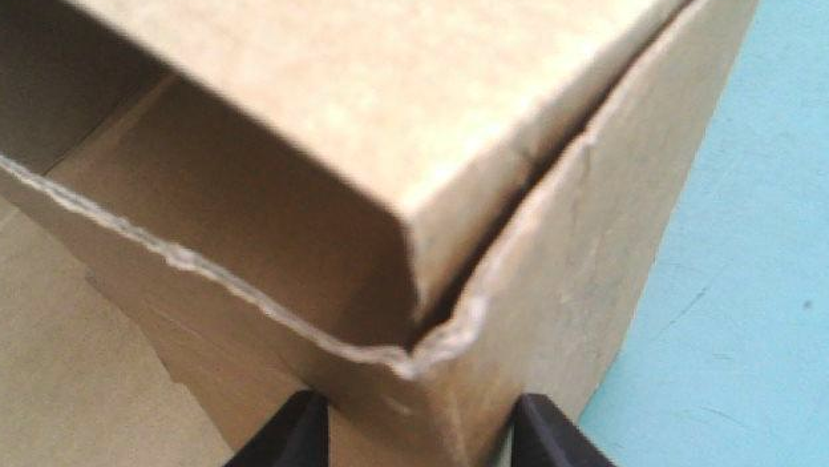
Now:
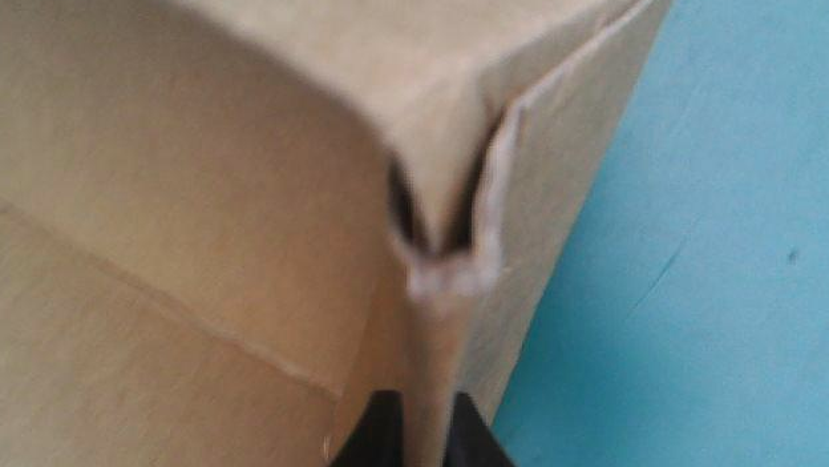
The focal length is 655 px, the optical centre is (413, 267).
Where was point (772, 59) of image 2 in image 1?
[788, 160]
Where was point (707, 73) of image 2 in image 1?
[737, 162]
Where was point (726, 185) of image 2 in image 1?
[749, 243]
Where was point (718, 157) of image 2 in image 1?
[743, 222]
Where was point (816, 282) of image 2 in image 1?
[825, 328]
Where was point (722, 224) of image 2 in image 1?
[745, 271]
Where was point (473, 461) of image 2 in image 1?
on the gripper
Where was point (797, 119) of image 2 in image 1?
[808, 203]
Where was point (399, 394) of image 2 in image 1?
on the gripper
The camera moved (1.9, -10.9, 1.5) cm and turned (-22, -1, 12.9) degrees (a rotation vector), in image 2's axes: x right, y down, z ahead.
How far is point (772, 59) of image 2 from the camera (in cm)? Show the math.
In image 1: (788, 160)
Lens distortion: small
Without the rotation = (788, 160) rotated by (22, 1, -12.9) degrees = (803, -239)
Parallax in y = -239 - 59 = -298 px
Pixels from centre = -239 - 267 = -506 px
Depth = (focal length * move down - pixels from centre * move ahead) / parallax = (655 * (-10.9) - (-506) * 1.5) / (-298) = (-7139.5 - (-759)) / (-298) = -6380.5 / (-298) = 21.4 cm
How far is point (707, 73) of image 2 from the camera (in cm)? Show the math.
In image 1: (737, 162)
Lens distortion: small
Without the rotation = (737, 162) rotated by (22, 1, -12.9) degrees = (742, -220)
Parallax in y = -220 - 73 = -293 px
Pixels from centre = -220 - 267 = -487 px
Depth = (focal length * move down - pixels from centre * move ahead) / parallax = (655 * (-10.9) - (-487) * 1.5) / (-293) = (-7139.5 - (-730.5)) / (-293) = -6409 / (-293) = 21.9 cm
